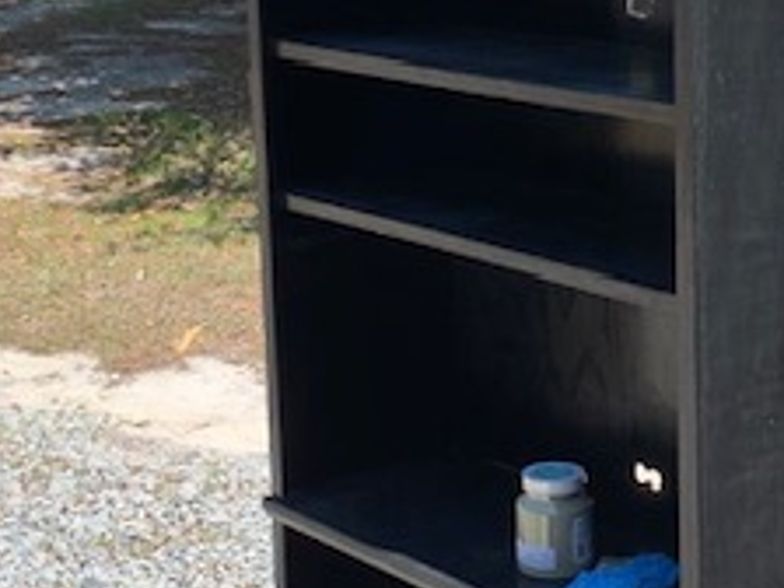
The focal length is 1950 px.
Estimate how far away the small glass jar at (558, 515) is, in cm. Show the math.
Edges: (554, 461), (553, 583)
Actual span: about 16.6 cm
Apparent span = sqrt((554 - 553)^2 + (583 - 461)^2) = 122 px
Depth = focal length * actual span / apparent span = 1950 * 16.6 / 122 = 265.3 cm
